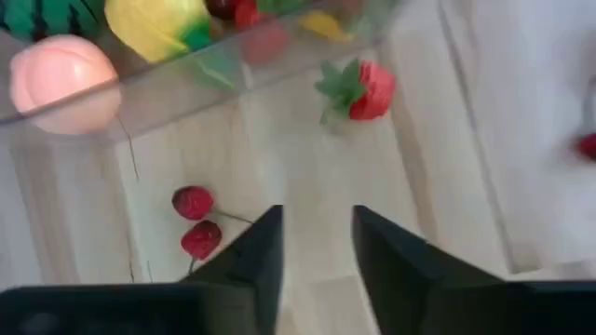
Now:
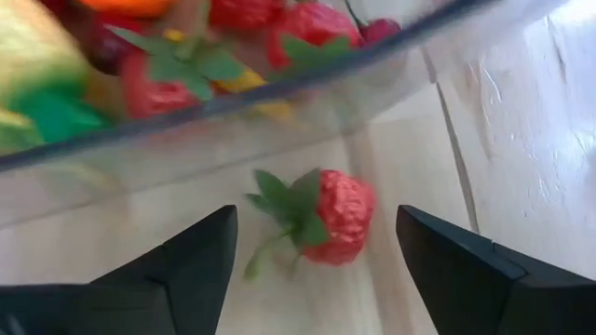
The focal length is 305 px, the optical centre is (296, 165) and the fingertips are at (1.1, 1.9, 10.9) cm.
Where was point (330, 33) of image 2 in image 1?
out of view
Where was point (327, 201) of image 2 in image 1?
[364, 75]
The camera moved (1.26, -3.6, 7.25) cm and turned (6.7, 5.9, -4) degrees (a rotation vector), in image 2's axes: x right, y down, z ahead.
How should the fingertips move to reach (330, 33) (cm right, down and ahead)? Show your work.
Same point in image 1: out of view, so can't triangulate
Depth ~ 9.8 cm
Right of the camera = (x - centre x) * depth / focal length = (330 - 296) * 9.8 / 305 = 1.1 cm
Down from the camera = (y - centre y) * depth / focal length = (33 - 165) * 9.8 / 305 = -4.2 cm
Offset = (right, down, depth) - fingertips = (1.1, -4.2, 9.8) - (1.1, 1.9, 10.9) = (0.0, -6.1, -1.1) cm
Is that point where the fingertips would close? no
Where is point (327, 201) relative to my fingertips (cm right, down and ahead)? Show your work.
Same point in image 1: (364, 75)
Lens distortion: small
Corrected for the turn = (364, 75) rotated by (-6.7, -5.9, 4) degrees = (335, 118)
Parallax in y = 118 - 201 = -83 px
Pixels from centre = 118 - 165 = -47 px
Depth = (focal length * move down - pixels from centre * move ahead) / parallax = (305 * (-3.6) - (-47) * 7.25) / (-83) = (-1098 - (-340.75)) / (-83) = -757.25 / (-83) = 9.1 cm
Right of the camera = (x - centre x) * depth / focal length = (327 - 296) * 9.1 / 305 = 0.9 cm
Down from the camera = (y - centre y) * depth / focal length = (201 - 165) * 9.1 / 305 = 1.1 cm
Offset = (right, down, depth) - fingertips = (0.9, 1.1, 9.1) - (1.1, 1.9, 10.9) = (-0.2, -0.8, -1.8) cm
Is that point where the fingertips would close? maybe
